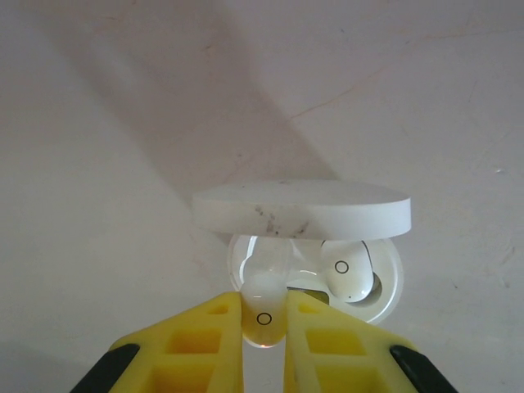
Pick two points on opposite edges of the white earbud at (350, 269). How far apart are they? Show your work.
Physical size ≈ 1.4 cm
Opposite edges: (325, 274), (371, 266)
Apparent size = √((371 − 325)² + (274 − 266)²) = 47 px
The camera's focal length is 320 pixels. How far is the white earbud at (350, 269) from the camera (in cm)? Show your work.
Depth = focal length × physical size / apparent size = 320 × 1.4 / 47 = 9.5 cm
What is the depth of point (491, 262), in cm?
10.3
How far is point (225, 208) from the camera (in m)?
0.076
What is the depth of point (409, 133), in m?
0.107
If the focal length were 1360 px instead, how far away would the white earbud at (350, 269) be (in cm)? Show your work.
Depth = focal length × physical size / apparent size = 1360 × 1.4 / 47 = 40.5 cm
